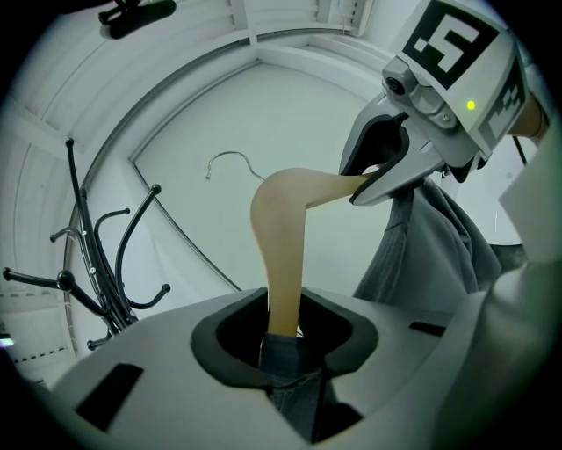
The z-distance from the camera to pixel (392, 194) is 11 cm.
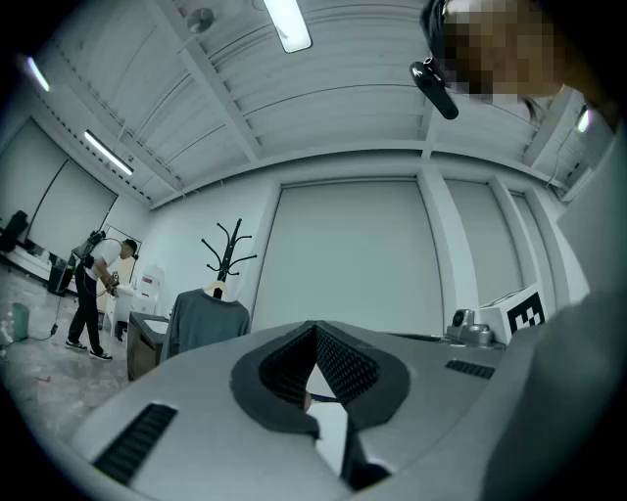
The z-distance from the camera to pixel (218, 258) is 90 cm.
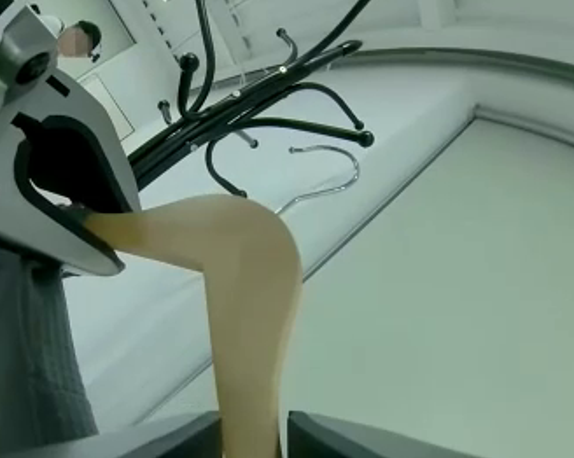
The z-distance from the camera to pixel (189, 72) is 28 cm.
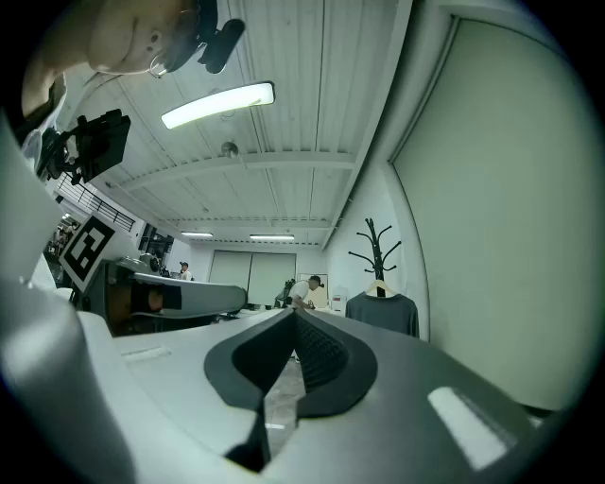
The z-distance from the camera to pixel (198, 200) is 274 cm.
